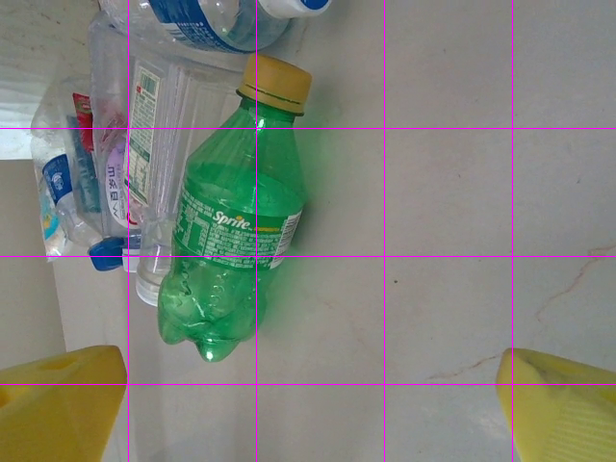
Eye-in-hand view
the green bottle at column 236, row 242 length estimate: 157 mm
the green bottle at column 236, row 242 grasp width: 58 mm
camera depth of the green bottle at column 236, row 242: 171 mm
